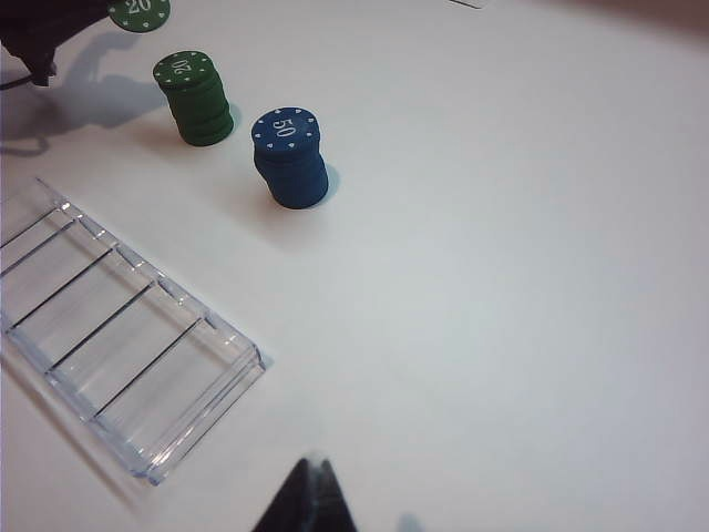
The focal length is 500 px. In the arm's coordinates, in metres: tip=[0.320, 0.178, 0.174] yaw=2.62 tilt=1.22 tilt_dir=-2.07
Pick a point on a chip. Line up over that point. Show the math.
Chip: pixel (134, 16)
Going straight down, the gripper lands: below the image
Error right in the image ≈ -0.144 m
Error up in the image ≈ 0.289 m
Image right, in the arm's axes = (cos(yaw), sin(yaw)) = (cos(2.62), sin(2.62)) = (-0.867, 0.498)
Image up, in the arm's axes = (-sin(yaw), cos(yaw)) = (-0.498, -0.867)
Move = error right × image right + error up × image up = -0.144 × (-0.867, 0.498) + 0.289 × (-0.498, -0.867) = (-0.019, -0.322) m
New position = tip + move = (0.320, 0.178) + (-0.019, -0.322) = (0.301, -0.144) m
Length of the move = √((-0.019)² + (-0.322)²) = 0.323 m
Lined up before the move (within 0.02 m)? 0.323 ≥ 0.02, so no
